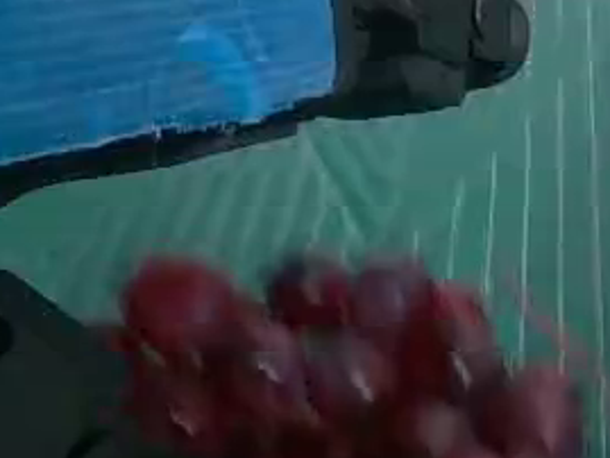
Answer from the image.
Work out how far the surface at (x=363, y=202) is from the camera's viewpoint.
25.7cm
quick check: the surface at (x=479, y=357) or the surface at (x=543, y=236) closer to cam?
the surface at (x=479, y=357)
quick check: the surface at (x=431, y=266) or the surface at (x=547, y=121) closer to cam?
the surface at (x=431, y=266)
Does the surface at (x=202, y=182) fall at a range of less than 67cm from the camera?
yes
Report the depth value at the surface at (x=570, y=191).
25.1cm
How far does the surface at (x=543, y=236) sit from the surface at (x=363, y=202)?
5.2cm
